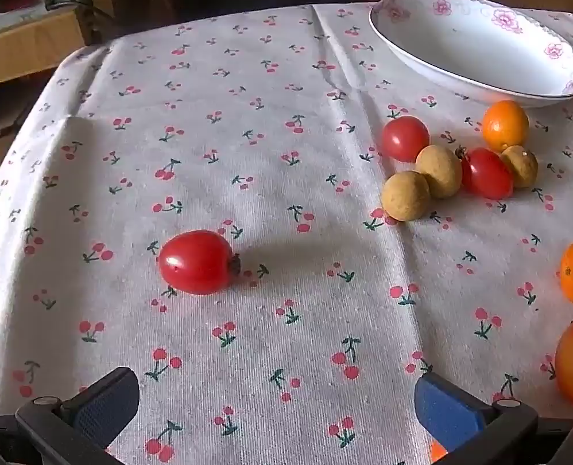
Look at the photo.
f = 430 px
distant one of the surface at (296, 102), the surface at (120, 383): the surface at (296, 102)
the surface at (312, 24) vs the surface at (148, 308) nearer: the surface at (148, 308)
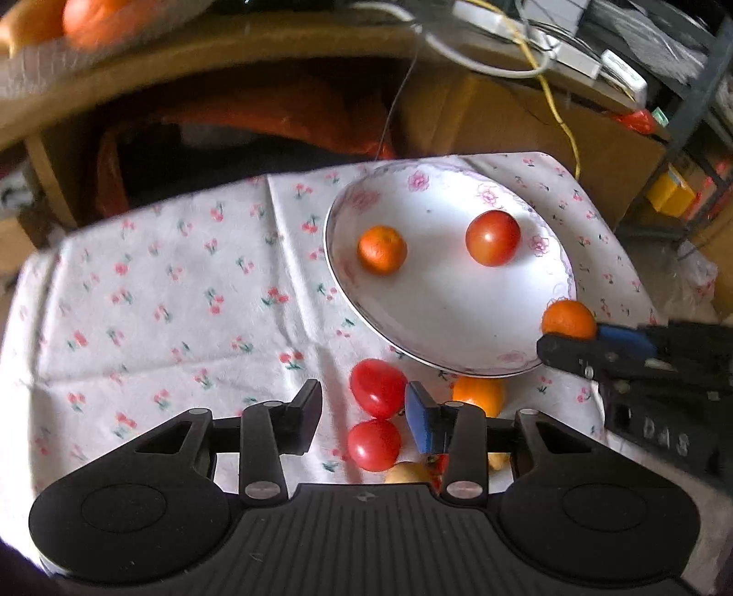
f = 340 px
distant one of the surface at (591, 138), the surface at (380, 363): the surface at (591, 138)
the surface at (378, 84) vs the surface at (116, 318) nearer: the surface at (116, 318)
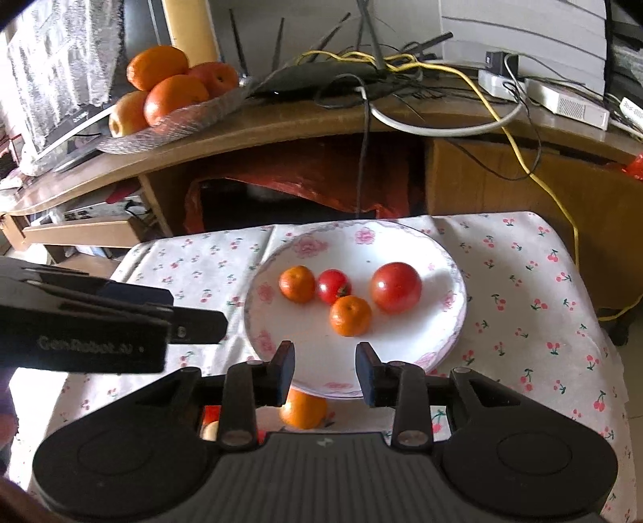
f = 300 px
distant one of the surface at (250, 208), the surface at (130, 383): the surface at (250, 208)
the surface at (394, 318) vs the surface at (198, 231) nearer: the surface at (394, 318)
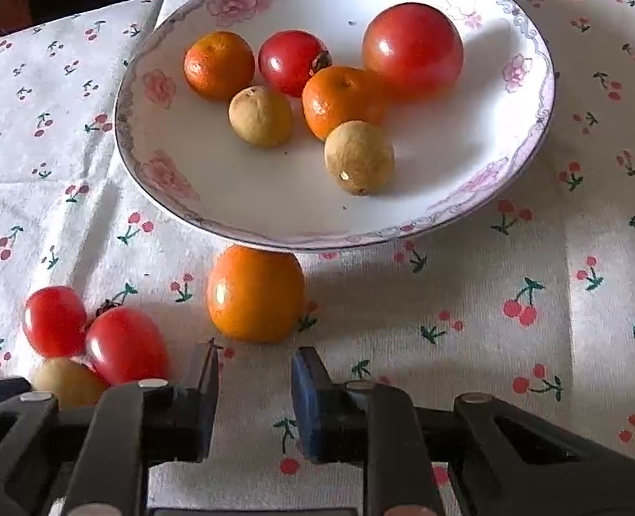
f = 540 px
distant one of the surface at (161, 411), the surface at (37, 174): the surface at (37, 174)
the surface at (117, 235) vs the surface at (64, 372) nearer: the surface at (64, 372)
